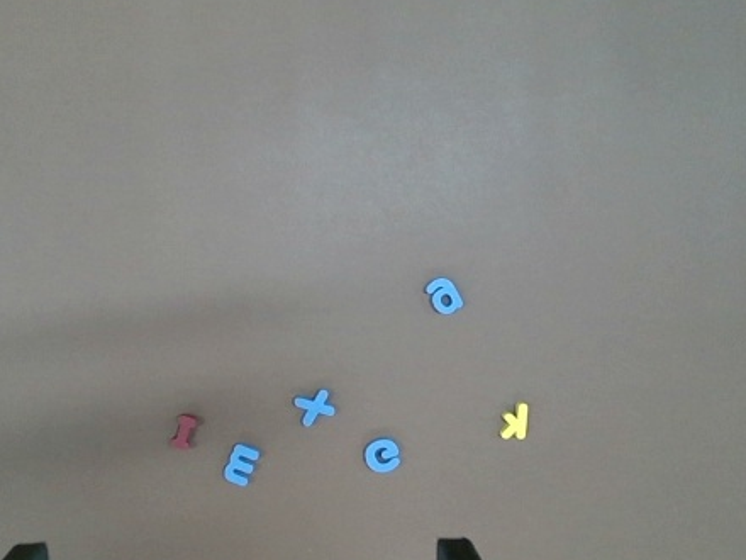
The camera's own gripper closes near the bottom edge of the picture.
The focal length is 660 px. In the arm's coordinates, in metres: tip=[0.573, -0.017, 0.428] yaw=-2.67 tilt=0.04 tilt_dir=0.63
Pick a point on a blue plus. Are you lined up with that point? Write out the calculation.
Blue plus: pixel (316, 404)
Where the gripper would land: (289, 317)
Offset right in the image ≈ 0.024 m
Offset up in the image ≈ -0.079 m
Image right, in the arm's axes = (cos(yaw), sin(yaw)) = (cos(-2.67), sin(-2.67)) = (-0.891, -0.454)
Image up, in the arm's axes = (-sin(yaw), cos(yaw)) = (0.454, -0.891)
Move = offset right * image right + offset up * image up = 0.024 * (-0.891, -0.454) + (-0.079) * (0.454, -0.891) = (-0.057, 0.059) m
Goal = tip + move = (0.573, -0.017) + (-0.057, 0.059) = (0.516, 0.042) m
Length of the move = sqrt((-0.057)^2 + 0.059^2) = 0.082 m
Lined up (within 0.02 m)? 0.082 >= 0.02, so no
